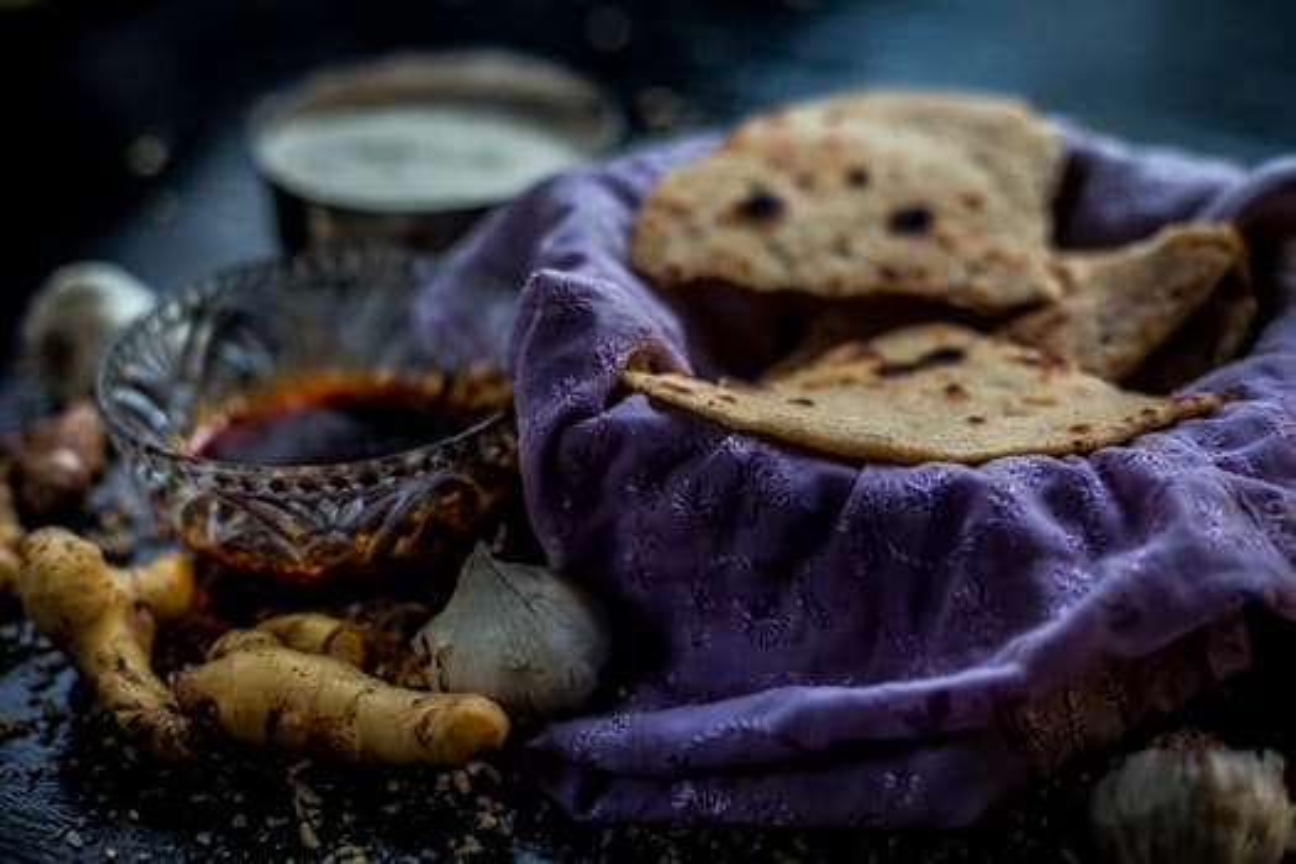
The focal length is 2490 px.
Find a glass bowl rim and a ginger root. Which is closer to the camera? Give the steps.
Glass bowl rim: at (228, 285), depth: about 67.3 cm
Ginger root: at (334, 709), depth: about 55.0 cm
Depths: 55.0 < 67.3
Closer to the camera: ginger root
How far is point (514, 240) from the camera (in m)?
0.66
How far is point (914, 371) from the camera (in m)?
0.59
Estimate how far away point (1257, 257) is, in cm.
62.4
